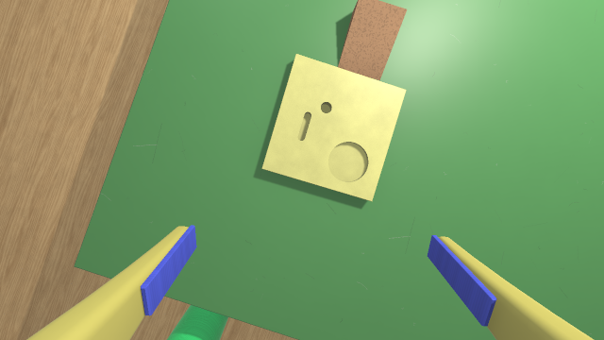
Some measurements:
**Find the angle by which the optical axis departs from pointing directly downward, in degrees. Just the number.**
4

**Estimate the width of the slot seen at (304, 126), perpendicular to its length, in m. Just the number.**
0.010

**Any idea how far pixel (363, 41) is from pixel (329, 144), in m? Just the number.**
0.145

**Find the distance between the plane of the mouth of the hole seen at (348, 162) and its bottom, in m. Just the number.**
0.006

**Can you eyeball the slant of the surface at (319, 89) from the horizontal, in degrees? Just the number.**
0

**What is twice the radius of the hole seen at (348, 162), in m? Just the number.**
0.055

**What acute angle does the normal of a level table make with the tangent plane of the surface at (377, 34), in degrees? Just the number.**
66

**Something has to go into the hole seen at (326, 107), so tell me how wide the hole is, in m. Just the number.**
0.015

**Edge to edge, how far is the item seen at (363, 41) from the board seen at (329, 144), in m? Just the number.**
0.005

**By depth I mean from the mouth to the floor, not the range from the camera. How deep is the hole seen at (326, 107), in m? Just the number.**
0.014

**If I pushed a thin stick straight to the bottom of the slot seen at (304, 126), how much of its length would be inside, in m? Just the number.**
0.010

